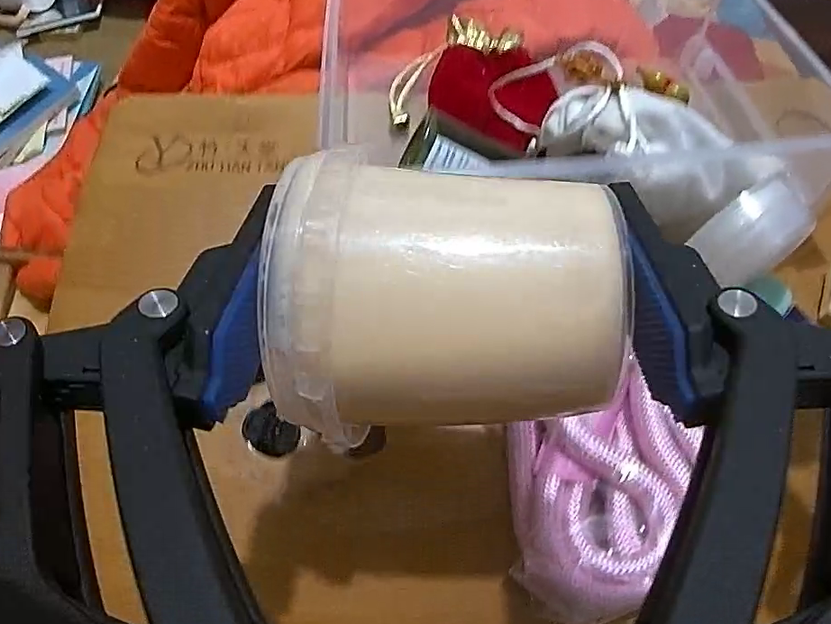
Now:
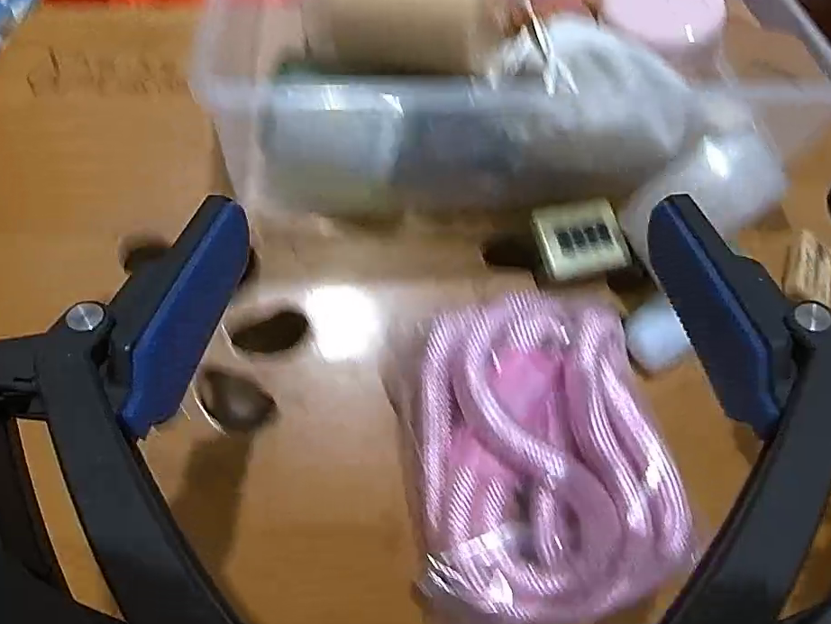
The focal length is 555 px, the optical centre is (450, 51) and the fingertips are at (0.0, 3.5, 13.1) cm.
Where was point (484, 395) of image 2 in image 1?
[564, 412]
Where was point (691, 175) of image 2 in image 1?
[729, 222]
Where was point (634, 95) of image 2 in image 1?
[681, 155]
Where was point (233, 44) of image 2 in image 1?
[333, 127]
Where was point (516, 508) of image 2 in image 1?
[594, 505]
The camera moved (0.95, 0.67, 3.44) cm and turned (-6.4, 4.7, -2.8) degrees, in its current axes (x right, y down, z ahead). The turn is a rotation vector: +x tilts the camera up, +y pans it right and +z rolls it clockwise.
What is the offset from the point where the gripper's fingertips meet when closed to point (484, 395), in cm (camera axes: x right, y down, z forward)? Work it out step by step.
Same point in image 1: (564, 412)
Lens distortion: too large to triangulate
Depth by eye: about 13.5 cm
Right of the camera: about 1.0 cm
Down from the camera: about 9.7 cm
From the fingertips = (right, down, depth) - fingertips = (1.0, 9.7, 13.5) - (0.0, 3.5, 13.1) = (1.0, 6.2, 0.4) cm
Would closing now pinch that exact spot? no
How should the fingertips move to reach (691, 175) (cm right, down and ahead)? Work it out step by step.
Same point in image 1: (729, 222)
Lens distortion: too large to triangulate
Depth by eye: about 17.1 cm
Right of the camera: about 8.1 cm
Down from the camera: about 4.2 cm
From the fingertips = (right, down, depth) - fingertips = (8.1, 4.2, 17.1) - (0.0, 3.5, 13.1) = (8.1, 0.7, 4.0) cm
Would closing now pinch that exact spot? no
